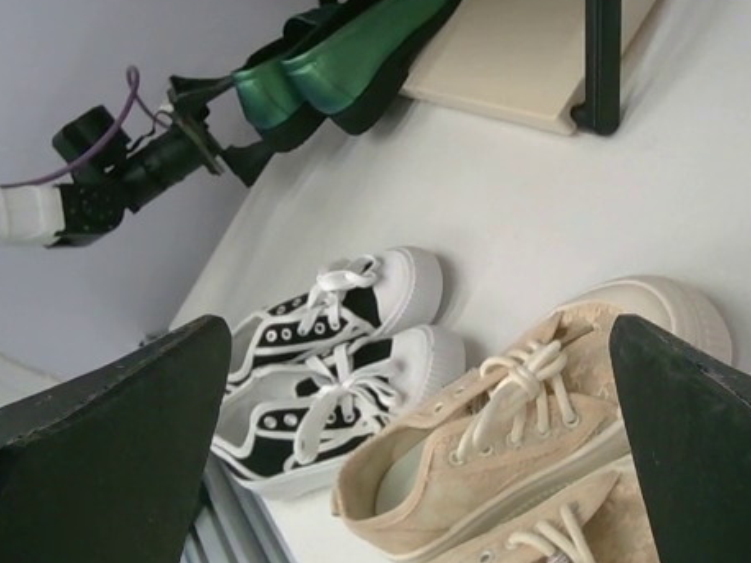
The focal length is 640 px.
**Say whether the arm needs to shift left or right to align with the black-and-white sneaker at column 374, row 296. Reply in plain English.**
Going by the photo, left.

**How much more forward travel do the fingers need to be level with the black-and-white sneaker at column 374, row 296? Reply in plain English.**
About 220 millimeters, forward only.

